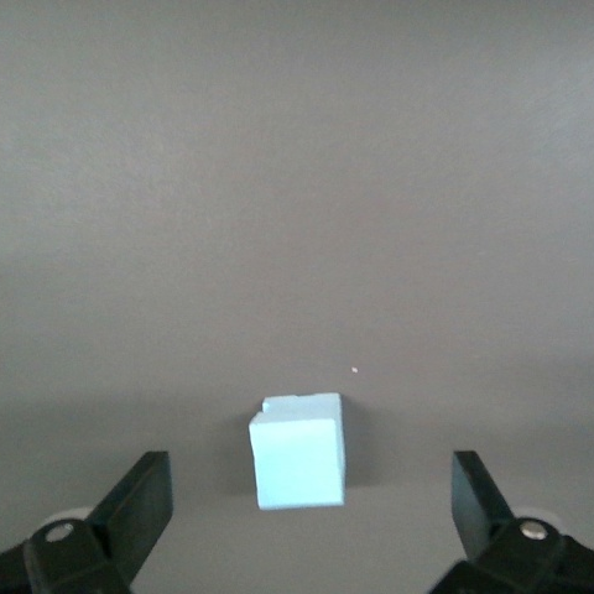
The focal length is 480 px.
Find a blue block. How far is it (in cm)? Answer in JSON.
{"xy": [296, 452], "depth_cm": 31.2}
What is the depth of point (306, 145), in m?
0.363
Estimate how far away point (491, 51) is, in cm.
35.4
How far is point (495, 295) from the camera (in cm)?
37.2
